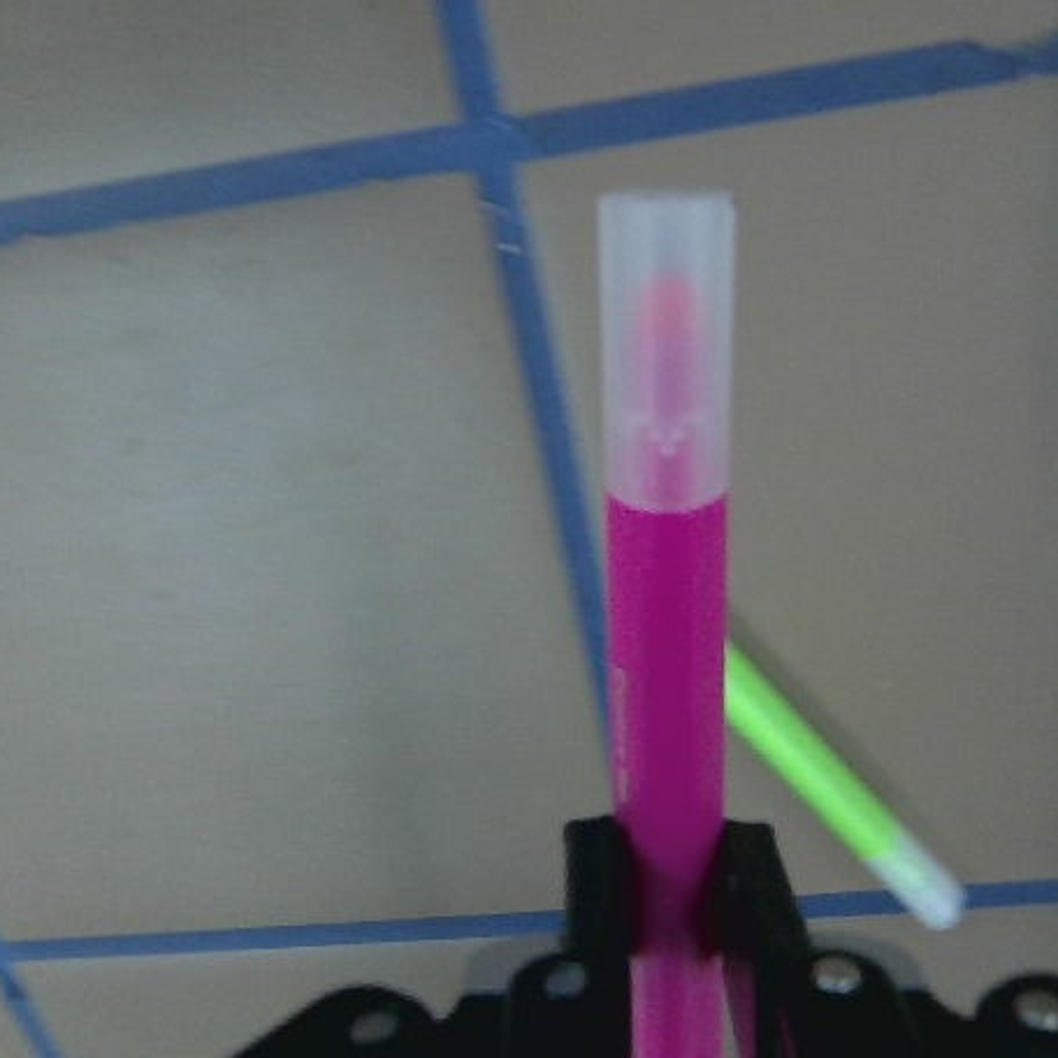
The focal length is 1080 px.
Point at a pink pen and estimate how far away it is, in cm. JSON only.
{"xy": [664, 240], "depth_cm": 12.8}
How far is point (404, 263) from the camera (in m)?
0.26
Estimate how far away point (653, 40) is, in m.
0.23
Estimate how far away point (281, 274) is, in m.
0.26
